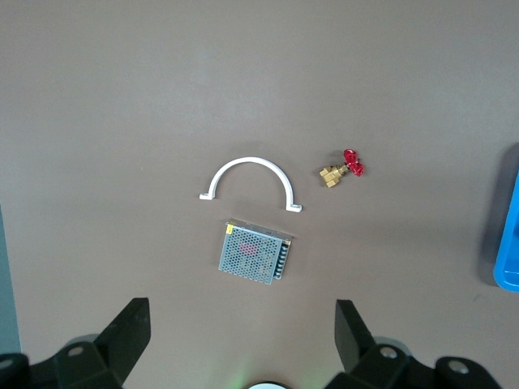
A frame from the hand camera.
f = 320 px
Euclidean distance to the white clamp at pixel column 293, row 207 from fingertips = 43 cm.
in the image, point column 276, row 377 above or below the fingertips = Below.
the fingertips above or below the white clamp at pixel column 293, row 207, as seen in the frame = Below.
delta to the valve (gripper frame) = Right 14 cm, up 7 cm, forward 41 cm.
